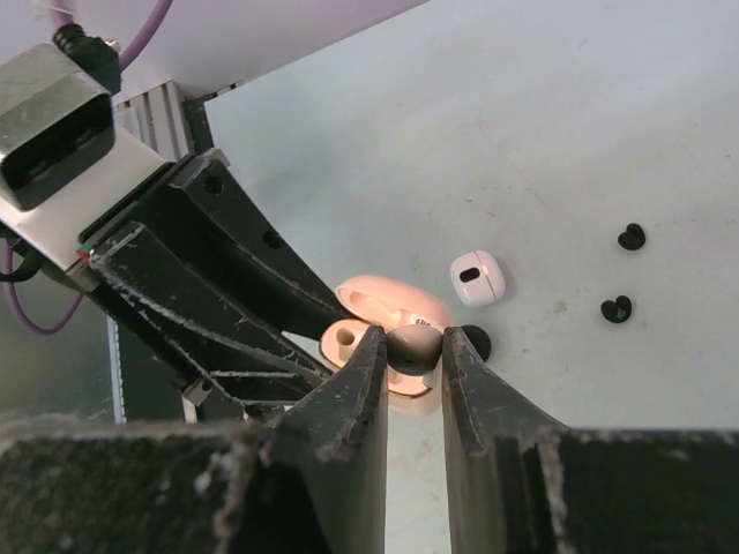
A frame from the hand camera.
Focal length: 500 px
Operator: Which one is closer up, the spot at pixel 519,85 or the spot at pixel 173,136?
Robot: The closer one is the spot at pixel 519,85.
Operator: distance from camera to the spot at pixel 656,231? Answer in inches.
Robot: About 17.3in from the camera.
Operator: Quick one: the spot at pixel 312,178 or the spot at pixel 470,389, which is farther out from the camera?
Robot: The spot at pixel 312,178 lies farther out.
